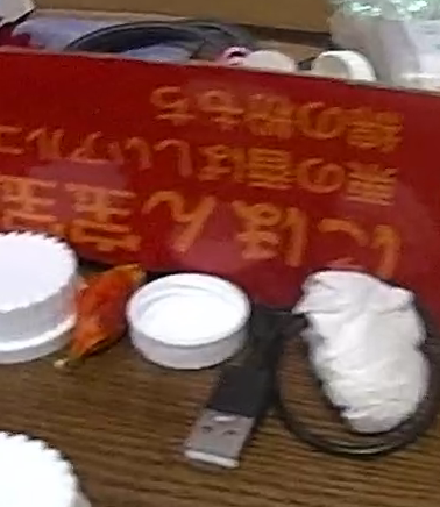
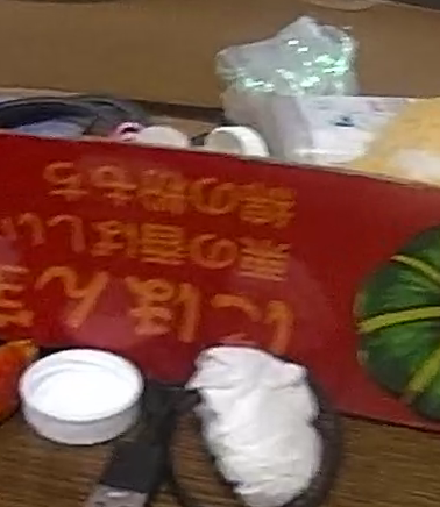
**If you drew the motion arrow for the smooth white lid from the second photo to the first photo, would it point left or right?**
Right.

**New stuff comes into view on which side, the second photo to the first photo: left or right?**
Left.

